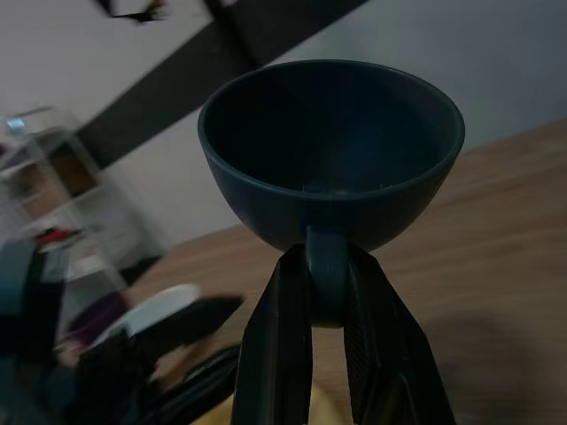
I want to know how far the spot at pixel column 358, row 160 is from the camera. (in inches) Leave out the unit.

6.7

Say the depth of the spot at pixel column 328, row 210. (in inches) Leave out the unit.

3.8

Looking at this photo, what's the depth of the spot at pixel column 505, row 236? (in inches) Leave out the unit.

11.4

How far does the camera sit from the spot at pixel column 353, row 62? (in inches) Leave out the unit.

6.3

Tell me how far into the scene the spot at pixel column 508, row 249 sits, measured from the camera. (in inches) Leave out the unit.

10.8

Please tell me the depth of the spot at pixel column 426, row 272 as seen from the camera. (in inches) Leave out the unit.

11.8

